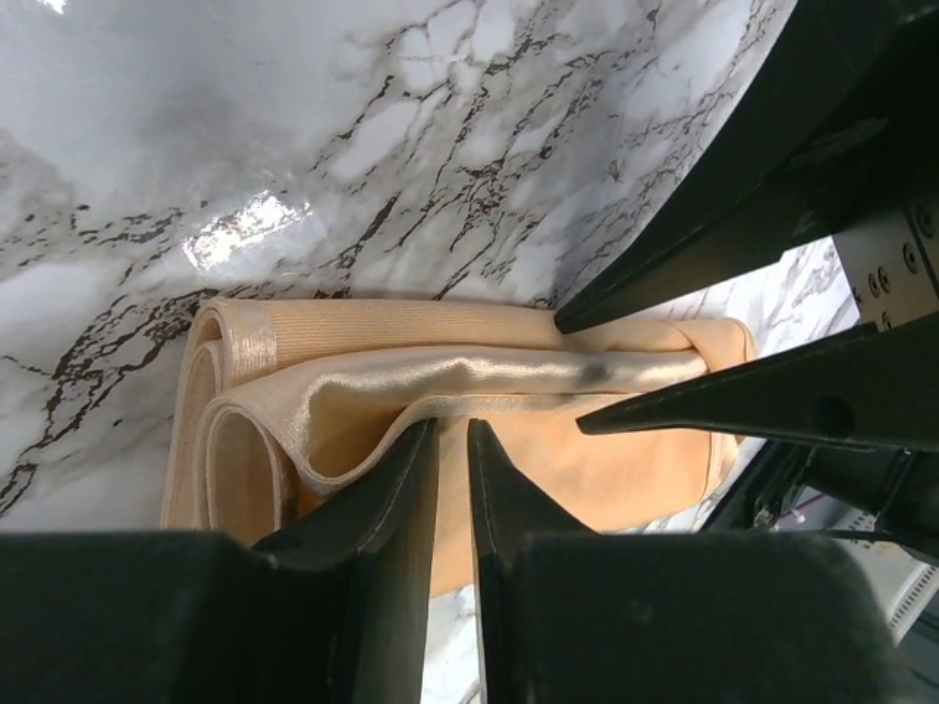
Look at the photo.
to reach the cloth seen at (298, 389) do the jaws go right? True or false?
false
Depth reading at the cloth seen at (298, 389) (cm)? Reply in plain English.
I'd say 10.7 cm.
